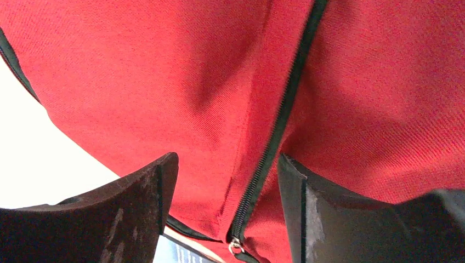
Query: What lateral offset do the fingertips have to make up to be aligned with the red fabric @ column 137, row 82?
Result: left: 2.4 inches
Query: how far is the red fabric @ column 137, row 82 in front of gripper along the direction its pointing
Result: about 1.8 inches
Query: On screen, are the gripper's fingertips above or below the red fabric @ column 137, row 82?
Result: below
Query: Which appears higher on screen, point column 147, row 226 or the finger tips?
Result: the finger tips
